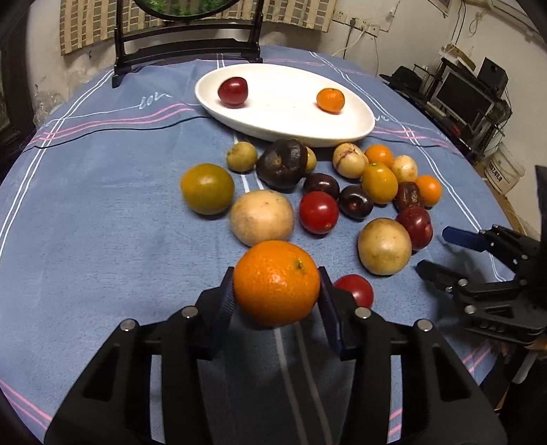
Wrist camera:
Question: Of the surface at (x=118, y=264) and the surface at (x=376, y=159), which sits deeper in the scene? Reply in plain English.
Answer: The surface at (x=376, y=159) is further.

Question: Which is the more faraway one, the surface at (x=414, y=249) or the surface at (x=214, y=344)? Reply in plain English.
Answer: The surface at (x=414, y=249) is deeper.

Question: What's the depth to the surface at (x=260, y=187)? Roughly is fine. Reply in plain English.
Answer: It's roughly 19 centimeters from the lens.

